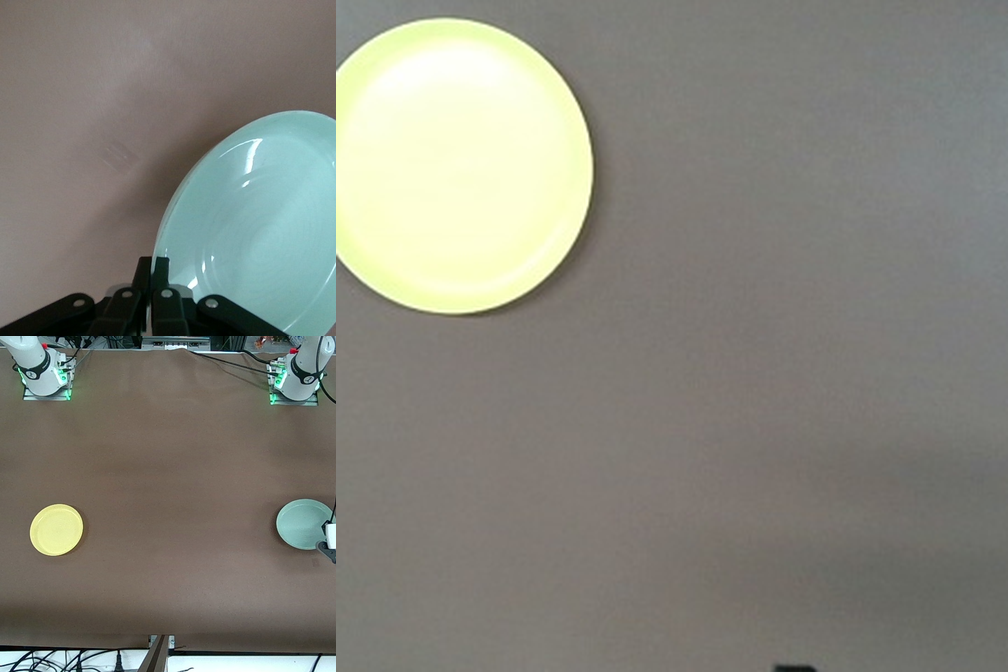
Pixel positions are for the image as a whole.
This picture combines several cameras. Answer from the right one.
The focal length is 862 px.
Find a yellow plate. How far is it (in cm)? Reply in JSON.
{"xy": [450, 165], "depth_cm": 56.5}
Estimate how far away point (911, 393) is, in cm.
58.4
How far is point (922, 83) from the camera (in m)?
0.549
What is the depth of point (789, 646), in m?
0.619
